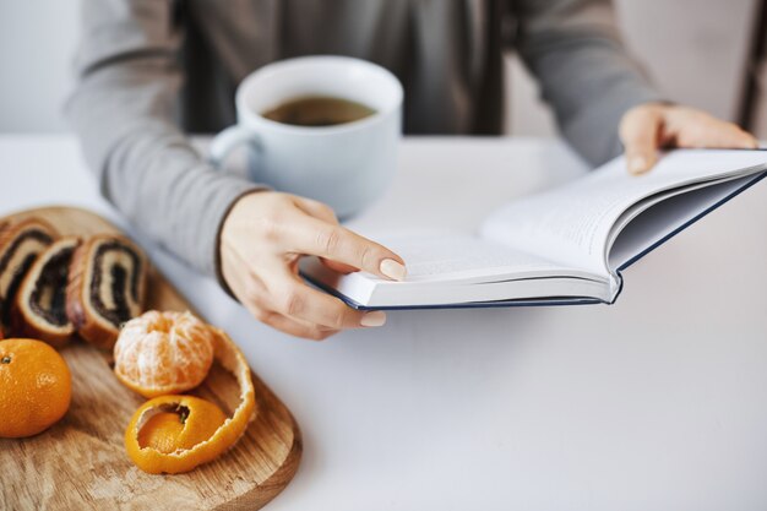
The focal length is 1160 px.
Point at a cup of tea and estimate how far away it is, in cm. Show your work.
Location: (317, 130)
Endpoints: (217, 135), (398, 137)
Size in pixels = sqrt((398 - 217)^2 + (137 - 135)^2) = 181 px
Physical size: about 12.8 cm
Depth = focal length * physical size / size in pixels = 1160 * 12.8 / 181 = 82.0 cm
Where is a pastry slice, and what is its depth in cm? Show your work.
Location: (105, 287)
Endpoints: (93, 343), (117, 235)
Size in pixels = sqrt((117 - 93)^2 + (343 - 235)^2) = 111 px
Physical size: about 7.1 cm
Depth = focal length * physical size / size in pixels = 1160 * 7.1 / 111 = 74.2 cm
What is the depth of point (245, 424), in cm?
66.1
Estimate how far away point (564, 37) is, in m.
0.97
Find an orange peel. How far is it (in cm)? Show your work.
Location: (218, 436)
Endpoints: (142, 469), (249, 369)
Size in pixels = sqrt((249 - 142)^2 + (469 - 369)^2) = 146 px
Physical size: about 8.1 cm
Depth = focal length * physical size / size in pixels = 1160 * 8.1 / 146 = 64.4 cm
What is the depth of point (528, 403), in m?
0.69
